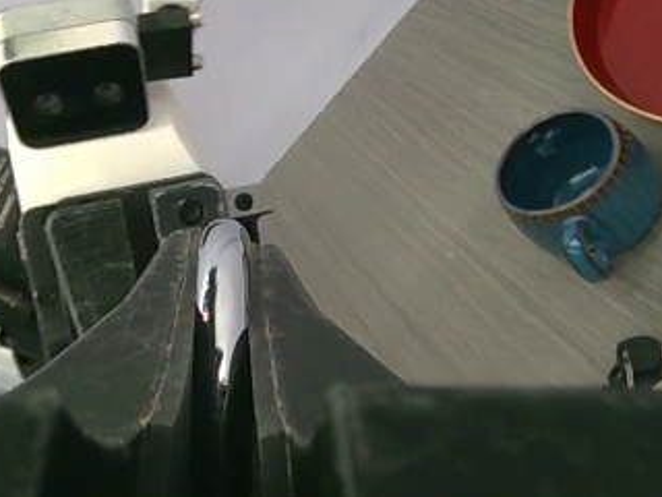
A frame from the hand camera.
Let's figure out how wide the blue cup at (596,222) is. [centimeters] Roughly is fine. 9 centimeters
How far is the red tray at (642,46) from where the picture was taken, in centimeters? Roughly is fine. 54 centimeters
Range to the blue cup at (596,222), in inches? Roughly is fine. 18 inches
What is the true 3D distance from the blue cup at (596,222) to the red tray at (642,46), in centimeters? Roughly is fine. 17 centimeters
